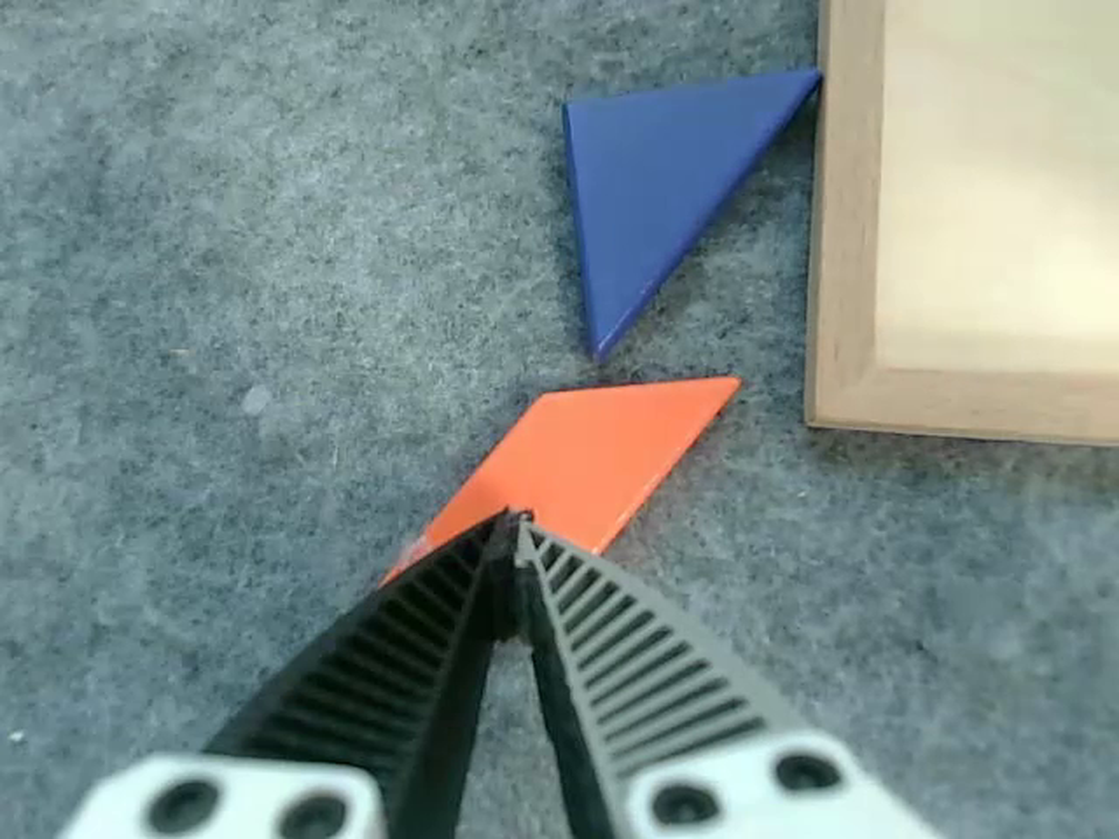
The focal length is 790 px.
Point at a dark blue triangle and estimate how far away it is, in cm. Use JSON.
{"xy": [656, 186], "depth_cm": 13.9}
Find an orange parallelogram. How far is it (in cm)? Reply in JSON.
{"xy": [588, 462], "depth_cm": 13.1}
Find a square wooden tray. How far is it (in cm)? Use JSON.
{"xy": [843, 264], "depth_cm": 13.3}
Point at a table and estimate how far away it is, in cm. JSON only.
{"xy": [210, 264], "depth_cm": 15.4}
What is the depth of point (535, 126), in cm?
15.2
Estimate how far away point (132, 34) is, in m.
0.17
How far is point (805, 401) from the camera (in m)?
0.14
